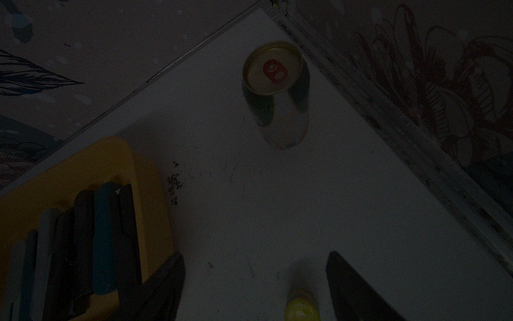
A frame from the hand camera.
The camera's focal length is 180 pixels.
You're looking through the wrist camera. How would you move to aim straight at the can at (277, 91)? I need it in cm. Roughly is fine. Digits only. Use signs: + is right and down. 2, -7
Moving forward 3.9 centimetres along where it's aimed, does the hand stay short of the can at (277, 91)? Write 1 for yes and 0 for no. 1
